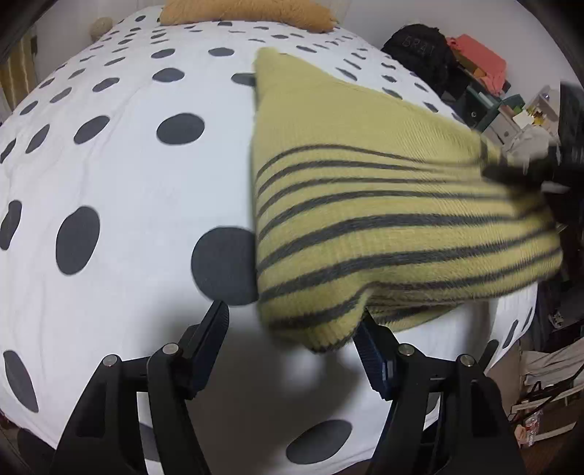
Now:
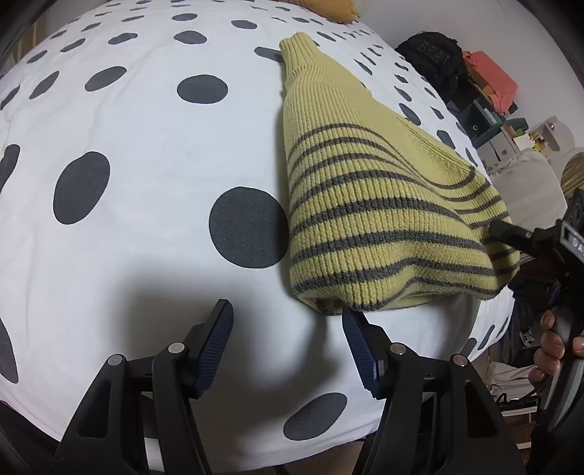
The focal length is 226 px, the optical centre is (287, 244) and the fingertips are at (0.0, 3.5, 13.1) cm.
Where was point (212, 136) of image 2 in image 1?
[190, 178]
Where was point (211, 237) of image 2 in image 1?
[194, 279]
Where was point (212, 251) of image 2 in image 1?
[195, 292]
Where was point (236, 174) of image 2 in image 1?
[214, 214]
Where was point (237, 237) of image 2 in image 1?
[218, 277]
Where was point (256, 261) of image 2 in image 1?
[237, 299]
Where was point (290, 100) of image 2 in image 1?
[258, 128]
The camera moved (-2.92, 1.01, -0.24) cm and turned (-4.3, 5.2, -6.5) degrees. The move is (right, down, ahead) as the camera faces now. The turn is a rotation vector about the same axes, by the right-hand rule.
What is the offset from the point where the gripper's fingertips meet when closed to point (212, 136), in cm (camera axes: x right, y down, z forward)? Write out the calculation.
Match in image 1: (190, 178)
Lens distortion: large, but it mostly cancels out here
With the camera's turn undone = (190, 178) rotated by (4.3, -5.2, 6.5) degrees = (171, 143)
Parallax in x = 171 - 212 = -41 px
Pixels from centre = 171 - 287 = -116 px
Depth = (focal length · move right - pixels from centre · move ahead) / parallax = (226 · (-2.92) - (-116) · (-0.24)) / (-41) = (-659.92 - 27.84) / (-41) = -687.76 / (-41) = 16.8 cm
Right of the camera ≈ -6.4 cm
Down from the camera ≈ -9.2 cm
Offset = (right, down, depth) - fingertips = (-6.4, -9.2, 16.8) - (0.0, 3.5, 13.1) = (-6.4, -12.7, 3.7) cm
Between the fingers? no
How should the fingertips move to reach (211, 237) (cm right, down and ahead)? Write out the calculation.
Match in image 1: (194, 279)
Lens distortion: too large to triangulate
Depth ≈ 13.9 cm
Right of the camera ≈ -4.9 cm
Down from the camera ≈ -0.4 cm
Offset = (right, down, depth) - fingertips = (-4.9, -0.4, 13.9) - (0.0, 3.5, 13.1) = (-4.9, -3.9, 0.8) cm
Between the fingers? no
